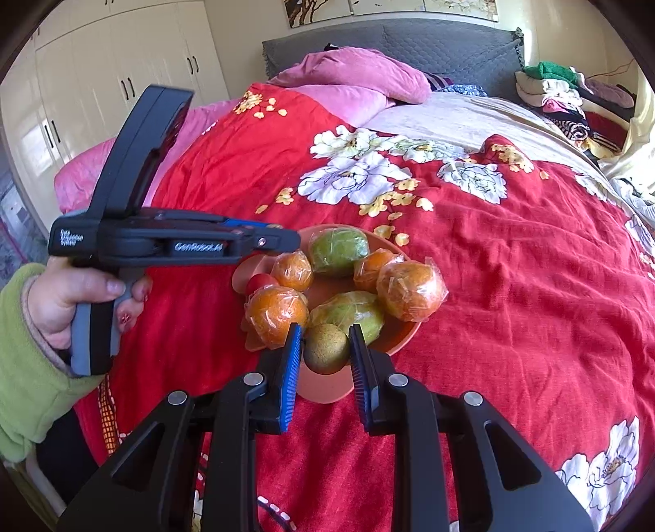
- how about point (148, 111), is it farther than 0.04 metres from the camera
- Yes.
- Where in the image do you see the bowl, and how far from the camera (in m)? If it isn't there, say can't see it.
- (403, 327), 0.16 metres
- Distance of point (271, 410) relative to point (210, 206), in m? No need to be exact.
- 0.38 metres.
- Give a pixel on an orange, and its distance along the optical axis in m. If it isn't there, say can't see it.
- (276, 313), 0.15 metres
